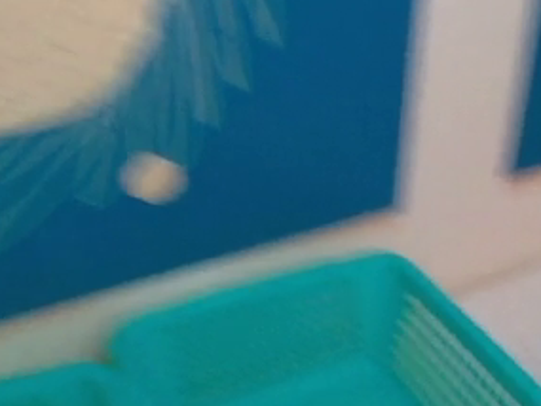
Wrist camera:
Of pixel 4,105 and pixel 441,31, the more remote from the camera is pixel 441,31.
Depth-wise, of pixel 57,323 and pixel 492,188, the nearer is pixel 57,323.
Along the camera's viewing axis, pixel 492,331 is 722 millimetres out.
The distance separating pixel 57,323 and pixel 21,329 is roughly 25 millimetres.
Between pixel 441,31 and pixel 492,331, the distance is 304 millimetres.
